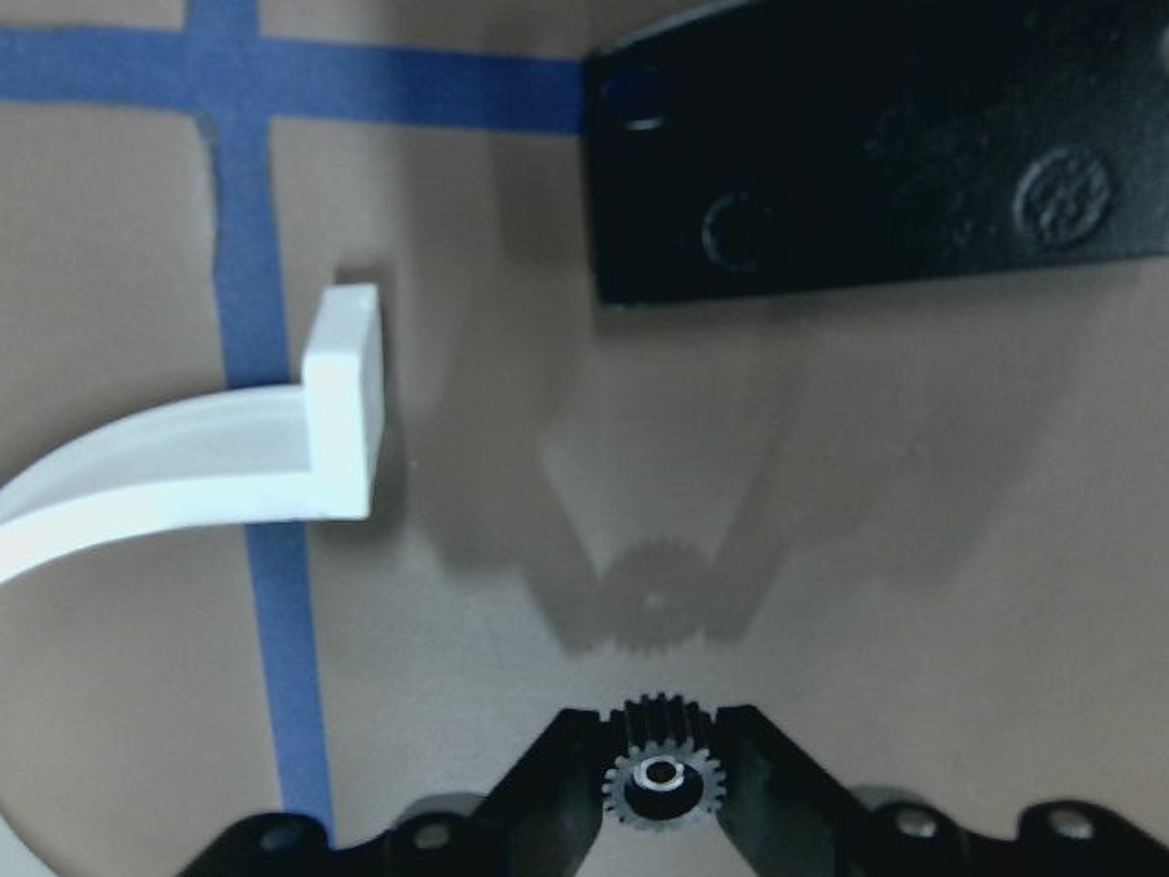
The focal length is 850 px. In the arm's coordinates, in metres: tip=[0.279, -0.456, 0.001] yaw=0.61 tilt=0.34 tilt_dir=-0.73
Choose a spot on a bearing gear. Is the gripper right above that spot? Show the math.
Bearing gear: pixel (663, 784)
Where the gripper would land: (655, 745)
Gap right in the image ~ -0.001 m
Gap up in the image ~ 0.004 m
Image right, in the arm's axes = (cos(yaw), sin(yaw)) = (cos(0.61), sin(0.61)) = (0.820, 0.573)
Image up, in the arm's axes = (-sin(yaw), cos(yaw)) = (-0.573, 0.820)
Move = gap right * image right + gap up * image up = -0.001 * (0.820, 0.573) + 0.004 * (-0.573, 0.820) = (-0.003, 0.003) m
Target = tip + move = (0.279, -0.456) + (-0.003, 0.003) = (0.276, -0.453) m
Distance to move = sqrt((-0.003)**2 + 0.003**2) = 0.004 m
Lined up (within 0.02 m)? 0.004 < 0.02, so yes
